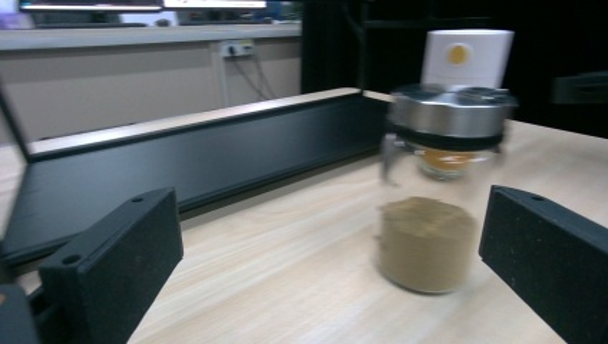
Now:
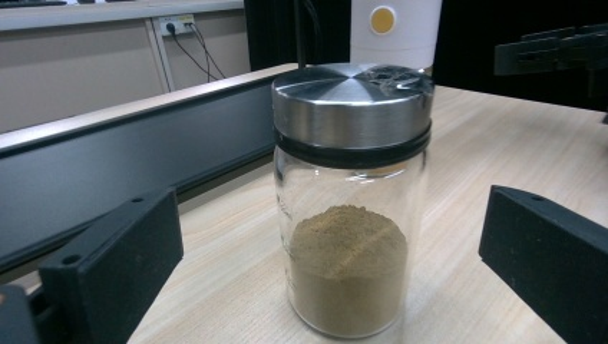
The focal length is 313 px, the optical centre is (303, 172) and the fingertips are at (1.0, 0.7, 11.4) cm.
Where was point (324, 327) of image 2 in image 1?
[407, 281]
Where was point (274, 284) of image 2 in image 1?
[360, 253]
